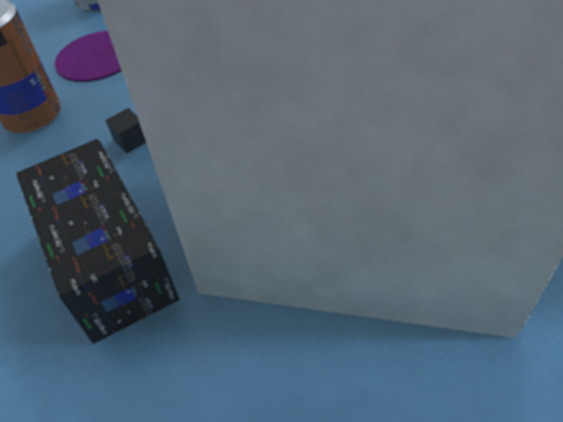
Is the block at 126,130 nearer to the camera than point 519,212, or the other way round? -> point 519,212
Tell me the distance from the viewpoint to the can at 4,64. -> 49.5 centimetres
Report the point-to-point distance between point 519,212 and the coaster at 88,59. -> 53.0 centimetres
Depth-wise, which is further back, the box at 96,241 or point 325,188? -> the box at 96,241
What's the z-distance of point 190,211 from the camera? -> 33.6 centimetres
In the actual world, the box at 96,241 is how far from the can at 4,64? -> 24.4 centimetres
